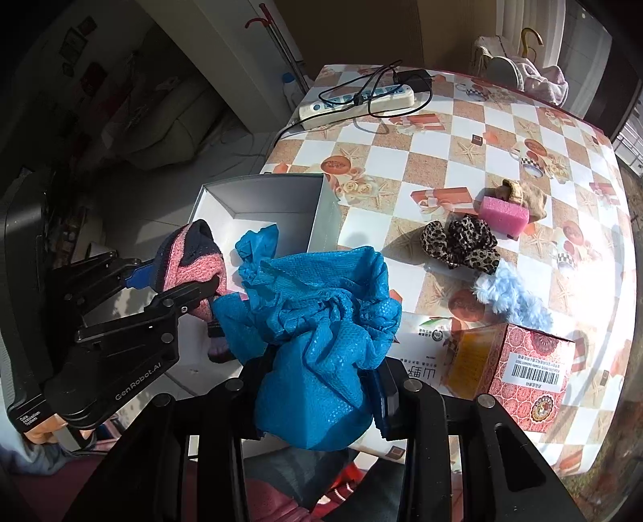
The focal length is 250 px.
### Quick one: depth of the surface at x=264, y=110? (Unit: centimeters)
Around 106.4 cm.

### Give me the direct distance from the surface at x=264, y=110 to the surface at x=449, y=400. (Unit: centimeters)
138.6 cm or so.

### Find the distance between the surface at x=154, y=181 and the camera. (Unit: centimeters)
Roughly 152.5 cm from the viewpoint.

### Tell me how far into the scene the surface at x=423, y=91 sits, measured from the camera. (Unit: centimeters)
I'd estimate 37.8 cm.

